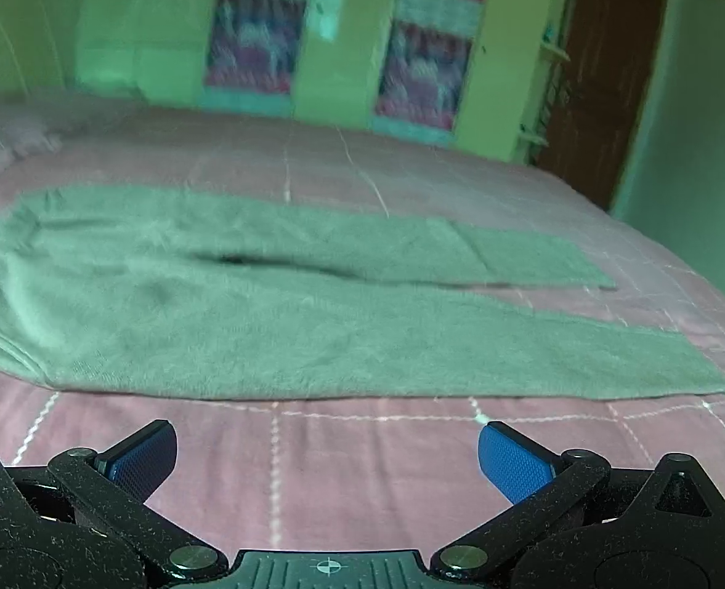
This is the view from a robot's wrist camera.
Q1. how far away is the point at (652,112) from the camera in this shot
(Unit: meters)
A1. About 2.527 m.

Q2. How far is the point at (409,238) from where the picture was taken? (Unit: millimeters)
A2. About 631 mm.

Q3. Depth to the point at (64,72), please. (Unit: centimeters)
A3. About 136.9 cm.

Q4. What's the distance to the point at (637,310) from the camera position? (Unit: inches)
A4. About 24.4 in.

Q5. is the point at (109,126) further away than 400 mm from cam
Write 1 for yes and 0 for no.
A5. 1

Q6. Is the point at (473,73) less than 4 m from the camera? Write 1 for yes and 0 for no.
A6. 1

